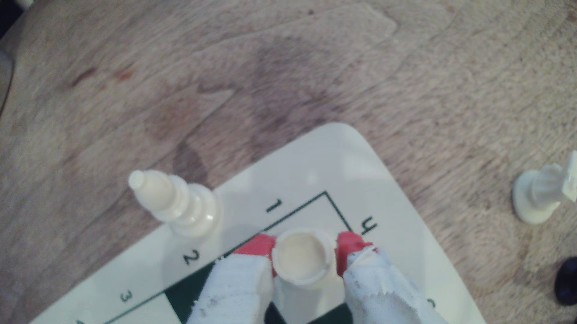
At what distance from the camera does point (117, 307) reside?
0.131 metres

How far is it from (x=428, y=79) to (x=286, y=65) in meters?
0.061

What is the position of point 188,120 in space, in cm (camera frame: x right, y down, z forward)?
(-4.9, -2.1, 15.2)

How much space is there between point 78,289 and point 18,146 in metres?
0.113

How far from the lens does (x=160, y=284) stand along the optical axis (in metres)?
0.132

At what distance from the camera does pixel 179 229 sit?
0.130 metres

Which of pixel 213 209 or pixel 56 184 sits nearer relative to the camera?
pixel 213 209

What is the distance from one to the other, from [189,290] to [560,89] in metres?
0.189

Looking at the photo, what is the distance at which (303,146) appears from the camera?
14.1 cm

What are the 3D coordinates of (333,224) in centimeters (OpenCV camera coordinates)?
(1.1, 2.0, 13.1)

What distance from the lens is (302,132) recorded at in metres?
0.143

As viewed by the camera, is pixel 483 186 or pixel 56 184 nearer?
pixel 483 186

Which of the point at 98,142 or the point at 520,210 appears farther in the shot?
the point at 98,142

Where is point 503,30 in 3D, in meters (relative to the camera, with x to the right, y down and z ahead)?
(0.100, -0.070, 0.146)

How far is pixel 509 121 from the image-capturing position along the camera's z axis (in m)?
0.133

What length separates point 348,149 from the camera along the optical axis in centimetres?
13.8

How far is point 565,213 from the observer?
4.64 inches

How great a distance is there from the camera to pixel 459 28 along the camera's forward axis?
0.149 metres

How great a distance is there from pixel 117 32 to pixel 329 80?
13.2cm

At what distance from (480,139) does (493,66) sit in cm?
3.9
